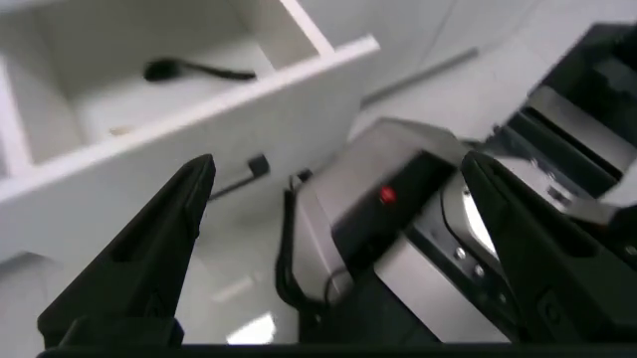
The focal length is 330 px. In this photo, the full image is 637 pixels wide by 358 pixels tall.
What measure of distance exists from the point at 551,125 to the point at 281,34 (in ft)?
1.136

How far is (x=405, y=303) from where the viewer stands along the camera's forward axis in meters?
0.328

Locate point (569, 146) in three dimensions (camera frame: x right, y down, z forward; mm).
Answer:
(284, -42, 367)

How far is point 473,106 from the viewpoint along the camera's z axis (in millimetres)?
938

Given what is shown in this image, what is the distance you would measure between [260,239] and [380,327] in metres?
0.453

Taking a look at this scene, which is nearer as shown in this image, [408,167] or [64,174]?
[64,174]

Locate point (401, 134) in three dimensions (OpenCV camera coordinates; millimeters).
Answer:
(165, -97, 646)

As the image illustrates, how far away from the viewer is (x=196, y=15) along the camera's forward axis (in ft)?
1.710

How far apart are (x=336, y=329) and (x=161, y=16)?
52.0 centimetres

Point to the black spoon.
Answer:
[161,70]

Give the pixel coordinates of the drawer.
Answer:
(199,109)

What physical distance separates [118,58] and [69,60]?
0.211 feet

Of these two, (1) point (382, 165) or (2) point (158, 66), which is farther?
(1) point (382, 165)

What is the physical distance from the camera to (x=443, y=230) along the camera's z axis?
348 mm

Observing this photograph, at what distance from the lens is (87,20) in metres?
0.488

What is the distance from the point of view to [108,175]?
25.4 centimetres

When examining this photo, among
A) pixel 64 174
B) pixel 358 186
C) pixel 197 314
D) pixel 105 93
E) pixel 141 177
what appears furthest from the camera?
pixel 197 314

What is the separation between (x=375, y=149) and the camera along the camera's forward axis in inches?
24.71

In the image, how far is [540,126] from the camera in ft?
1.237
